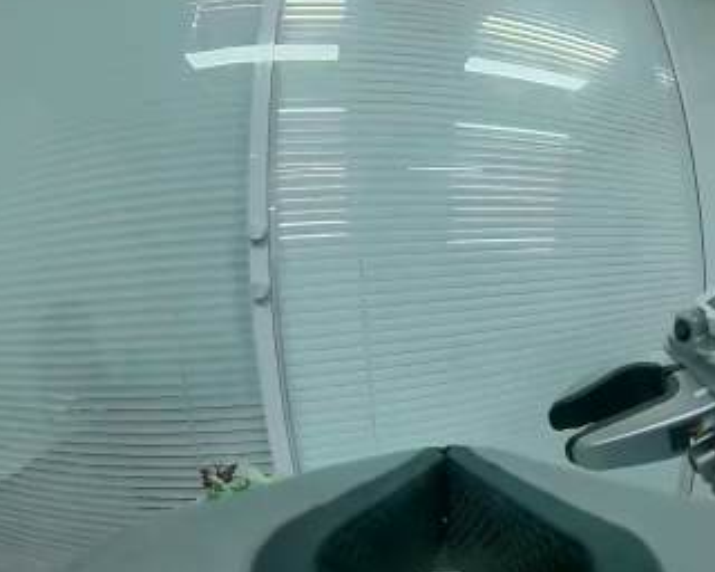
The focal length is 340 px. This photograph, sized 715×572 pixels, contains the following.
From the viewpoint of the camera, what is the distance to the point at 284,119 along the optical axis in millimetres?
591

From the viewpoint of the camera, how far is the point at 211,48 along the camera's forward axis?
1.899 feet

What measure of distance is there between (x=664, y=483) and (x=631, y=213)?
2.612 feet

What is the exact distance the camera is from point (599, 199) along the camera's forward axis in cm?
60.4

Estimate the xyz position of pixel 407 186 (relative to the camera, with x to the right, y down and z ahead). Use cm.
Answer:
(8.7, -18.4, 60.0)

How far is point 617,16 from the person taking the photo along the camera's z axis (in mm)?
602

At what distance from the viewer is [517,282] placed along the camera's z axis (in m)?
0.603

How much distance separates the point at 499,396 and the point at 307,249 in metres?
0.462

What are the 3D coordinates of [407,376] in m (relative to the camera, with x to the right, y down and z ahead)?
(0.088, 0.167, 0.603)

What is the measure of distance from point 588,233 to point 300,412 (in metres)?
0.691

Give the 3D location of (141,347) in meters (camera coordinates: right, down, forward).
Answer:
(-0.389, 0.106, 0.579)

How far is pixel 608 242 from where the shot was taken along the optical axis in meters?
0.605

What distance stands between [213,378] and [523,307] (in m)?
0.593

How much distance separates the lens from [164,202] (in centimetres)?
58.0

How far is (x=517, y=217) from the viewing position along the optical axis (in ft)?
1.979

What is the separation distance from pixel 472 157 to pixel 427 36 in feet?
0.929

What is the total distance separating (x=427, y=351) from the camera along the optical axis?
23.74 inches

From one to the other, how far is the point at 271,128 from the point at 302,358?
411 mm
